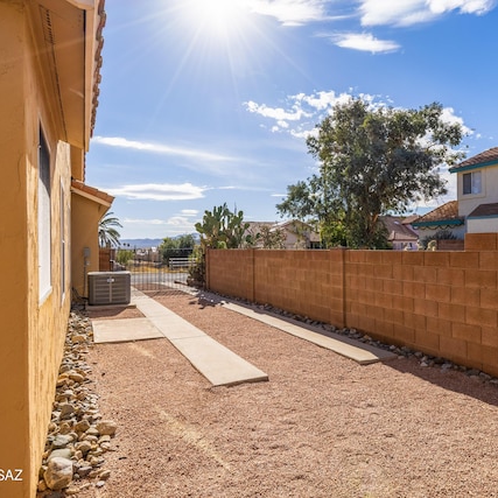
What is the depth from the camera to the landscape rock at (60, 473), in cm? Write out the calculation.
Edge pixels: (58, 456), (58, 490)
Physical span parallel to the image plane ≈ 24.3 cm
Span in the image = 490 - 456 = 34 px
Focal length ≈ 400 px
Distance = focal length × physical span / span in the image = 400 × 24.3 / 34 = 285.9 cm
